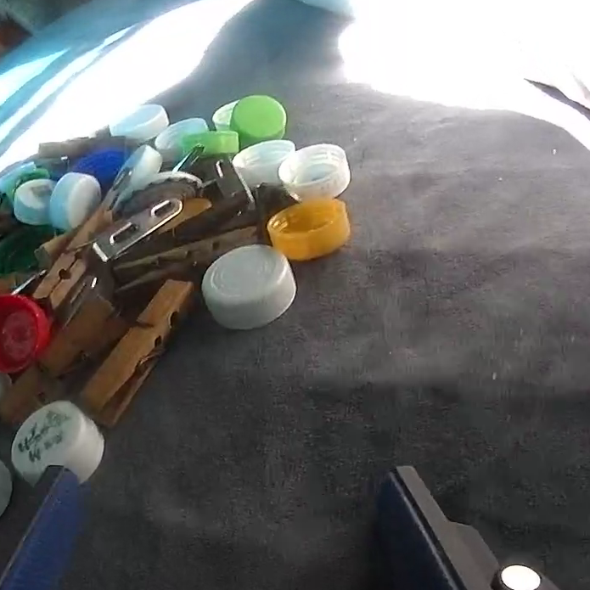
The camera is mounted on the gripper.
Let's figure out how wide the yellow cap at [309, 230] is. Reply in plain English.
Maybe 2.9 cm.
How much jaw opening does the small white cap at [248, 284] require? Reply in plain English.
I'd say 3.1 cm.
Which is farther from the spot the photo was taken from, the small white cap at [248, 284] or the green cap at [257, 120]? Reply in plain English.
The green cap, by depth.
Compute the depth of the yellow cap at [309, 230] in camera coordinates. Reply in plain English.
Estimated at 18.8 cm.
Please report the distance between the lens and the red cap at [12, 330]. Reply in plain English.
Its depth is about 18.9 cm.
